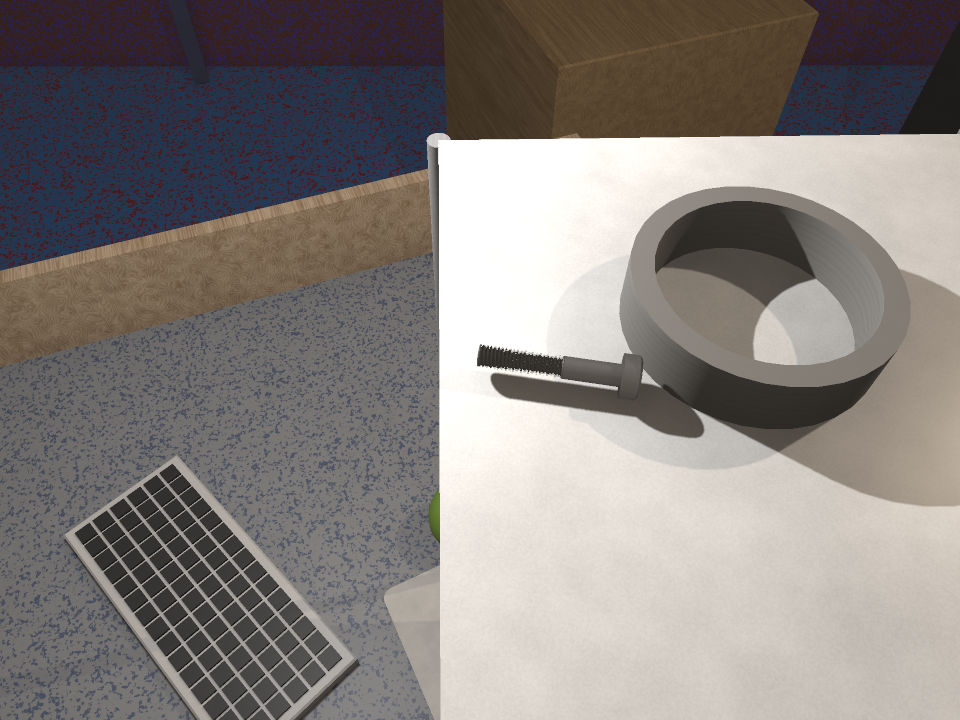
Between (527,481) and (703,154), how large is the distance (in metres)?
0.18

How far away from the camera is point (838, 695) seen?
197mm

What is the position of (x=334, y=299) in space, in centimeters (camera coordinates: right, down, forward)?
(-18.6, -7.7, 96.1)

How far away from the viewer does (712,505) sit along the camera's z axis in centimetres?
22.9

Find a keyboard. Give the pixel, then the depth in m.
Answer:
(209, 602), 0.710 m

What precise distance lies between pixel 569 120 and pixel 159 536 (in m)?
1.10

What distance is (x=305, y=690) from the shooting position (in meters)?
0.66

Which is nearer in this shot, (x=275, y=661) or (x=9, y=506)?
(x=275, y=661)

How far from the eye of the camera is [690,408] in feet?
0.82

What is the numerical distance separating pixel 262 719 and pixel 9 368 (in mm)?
535

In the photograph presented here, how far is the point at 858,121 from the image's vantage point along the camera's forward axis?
2553 millimetres

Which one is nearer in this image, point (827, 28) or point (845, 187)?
point (845, 187)

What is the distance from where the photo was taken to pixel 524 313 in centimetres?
27.5

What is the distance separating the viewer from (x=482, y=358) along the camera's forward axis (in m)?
0.25

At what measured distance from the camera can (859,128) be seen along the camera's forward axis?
2.53 metres

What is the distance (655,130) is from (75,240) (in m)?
1.65

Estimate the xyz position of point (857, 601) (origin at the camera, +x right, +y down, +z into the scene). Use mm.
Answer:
(106, 68, 212)

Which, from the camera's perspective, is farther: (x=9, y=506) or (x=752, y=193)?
(x=9, y=506)
